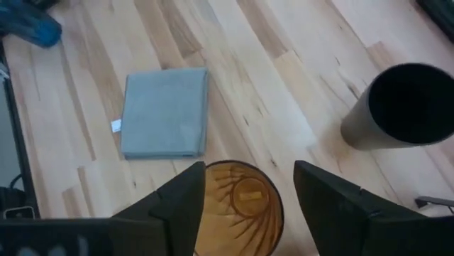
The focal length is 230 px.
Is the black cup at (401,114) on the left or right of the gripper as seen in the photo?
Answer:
right
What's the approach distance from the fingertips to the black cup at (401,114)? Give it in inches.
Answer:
6.3 in
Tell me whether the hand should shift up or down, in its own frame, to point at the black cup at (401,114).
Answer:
down
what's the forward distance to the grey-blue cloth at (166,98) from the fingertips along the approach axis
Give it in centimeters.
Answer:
28.6 cm
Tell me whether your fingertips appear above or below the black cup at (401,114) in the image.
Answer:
below
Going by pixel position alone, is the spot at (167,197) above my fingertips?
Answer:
no
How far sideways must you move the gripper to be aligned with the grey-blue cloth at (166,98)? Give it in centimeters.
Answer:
11.5 cm to the left
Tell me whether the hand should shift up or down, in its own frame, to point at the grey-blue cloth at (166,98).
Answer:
down
